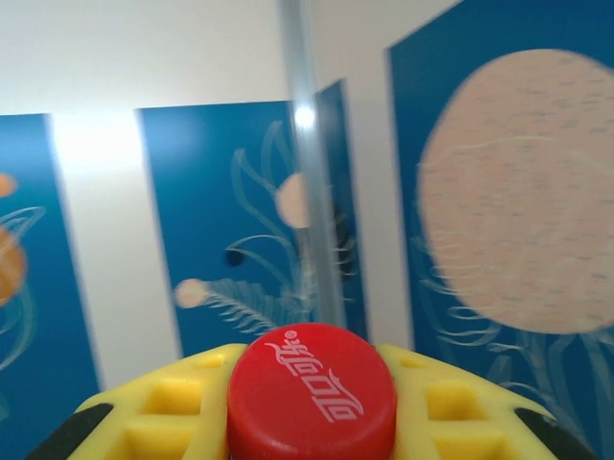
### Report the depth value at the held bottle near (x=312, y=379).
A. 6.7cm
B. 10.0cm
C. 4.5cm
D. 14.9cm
A

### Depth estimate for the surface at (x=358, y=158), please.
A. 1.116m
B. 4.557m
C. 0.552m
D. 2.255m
C

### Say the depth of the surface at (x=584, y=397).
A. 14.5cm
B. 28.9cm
B

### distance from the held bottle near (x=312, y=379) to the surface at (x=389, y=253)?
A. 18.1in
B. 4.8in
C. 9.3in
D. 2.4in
A

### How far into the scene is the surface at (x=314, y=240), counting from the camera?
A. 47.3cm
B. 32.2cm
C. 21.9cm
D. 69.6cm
D

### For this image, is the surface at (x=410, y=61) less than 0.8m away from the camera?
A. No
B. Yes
B

